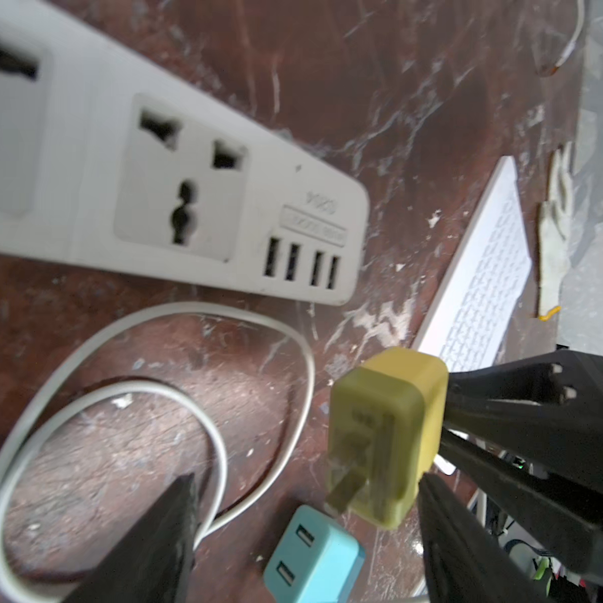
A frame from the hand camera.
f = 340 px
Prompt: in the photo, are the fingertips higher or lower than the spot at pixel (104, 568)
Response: Higher.

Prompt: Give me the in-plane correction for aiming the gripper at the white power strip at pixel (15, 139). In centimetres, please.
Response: Left: 5.9 cm, then up: 8.4 cm.

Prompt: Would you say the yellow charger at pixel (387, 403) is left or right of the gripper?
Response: Right.

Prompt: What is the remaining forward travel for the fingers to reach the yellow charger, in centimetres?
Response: Approx. 1.2 cm.

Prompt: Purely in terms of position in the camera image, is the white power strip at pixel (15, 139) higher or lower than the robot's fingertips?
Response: Higher.

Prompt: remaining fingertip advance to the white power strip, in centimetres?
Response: Approx. 1.2 cm.

